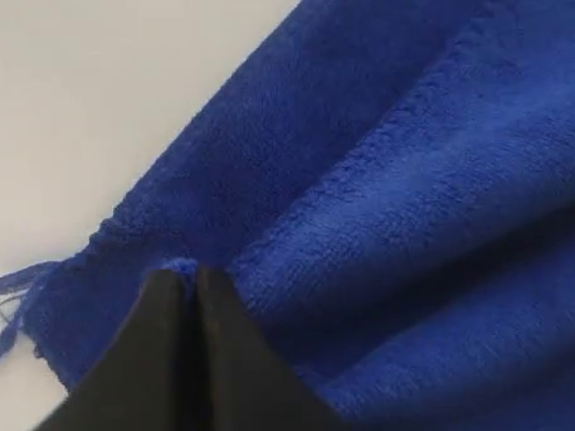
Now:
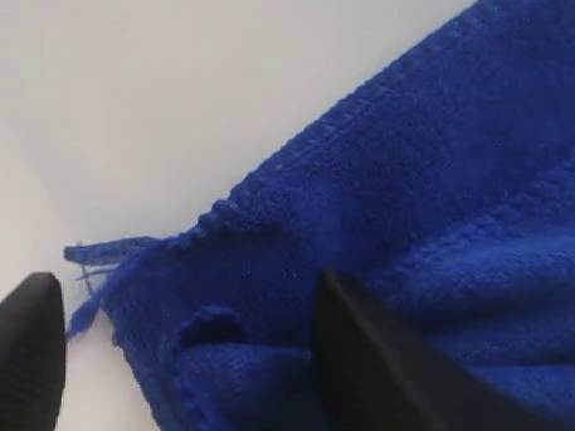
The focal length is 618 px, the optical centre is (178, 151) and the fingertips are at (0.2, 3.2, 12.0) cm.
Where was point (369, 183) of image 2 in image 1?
[225, 182]
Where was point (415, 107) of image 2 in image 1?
[247, 113]
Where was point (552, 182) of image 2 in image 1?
[371, 144]
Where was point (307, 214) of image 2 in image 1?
[179, 218]
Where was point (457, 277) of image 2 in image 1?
[306, 247]
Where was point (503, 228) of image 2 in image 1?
[339, 189]
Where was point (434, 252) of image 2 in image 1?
[284, 228]
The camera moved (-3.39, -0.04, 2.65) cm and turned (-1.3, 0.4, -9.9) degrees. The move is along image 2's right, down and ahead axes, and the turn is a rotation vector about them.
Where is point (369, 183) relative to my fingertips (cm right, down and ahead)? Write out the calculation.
In image 1: (225, 182)
Lens distortion: small
Without the rotation = (225, 182) rotated by (1.3, -0.4, 9.9) degrees = (216, 175)
Disparity in x = 216 - 369 = -153 px
Pixels from centre = 216 - 178 = 38 px
Depth = (focal length * move right - pixels from centre * move ahead) / disparity = (618 * (-3.39) - 38 * 2.65) / (-153) = (-2095.02 - 100.7) / (-153) = -2195.72 / (-153) = 14.4 cm
Right of the camera = (x - centre x) * depth / focal length = (369 - 178) * 14.4 / 618 = 4.5 cm
Down from the camera = (y - centre y) * depth / focal length = (183 - 151) * 14.4 / 618 = 0.7 cm
Offset = (right, down, depth) - fingertips = (4.5, 0.7, 14.4) - (0.2, 3.2, 12.0) = (4.3, -2.5, 2.4) cm
Between the fingers? no
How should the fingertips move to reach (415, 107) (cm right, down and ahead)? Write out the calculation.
In image 1: (247, 113)
Lens distortion: small
Without the rotation = (247, 113) rotated by (1.3, -0.4, 9.9) degrees = (249, 111)
Disparity in x = 249 - 415 = -166 px
Pixels from centre = 249 - 178 = 71 px
Depth = (focal length * move right - pixels from centre * move ahead) / disparity = (618 * (-3.39) - 71 * 2.65) / (-166) = (-2095.02 - 188.15) / (-166) = -2283.17 / (-166) = 13.8 cm
Right of the camera = (x - centre x) * depth / focal length = (415 - 178) * 13.8 / 618 = 5.3 cm
Down from the camera = (y - centre y) * depth / focal length = (107 - 151) * 13.8 / 618 = -1.0 cm
Offset = (right, down, depth) - fingertips = (5.3, -1.0, 13.8) - (0.2, 3.2, 12.0) = (5.1, -4.2, 1.8) cm
Between the fingers? no
